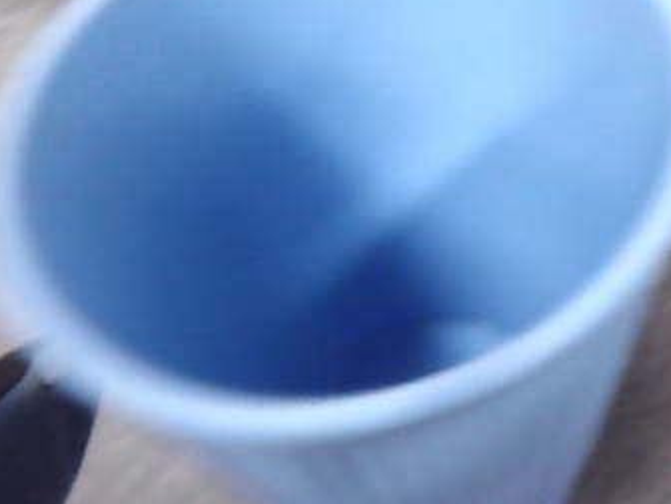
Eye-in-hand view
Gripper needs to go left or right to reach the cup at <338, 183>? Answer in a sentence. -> Aligning the TCP with the cup at <338, 183> requires a shift to the left.
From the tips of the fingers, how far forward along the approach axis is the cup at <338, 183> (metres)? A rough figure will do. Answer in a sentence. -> Measured along the approach axis, the fingertips are short of the cup at <338, 183> by 0.02 m.
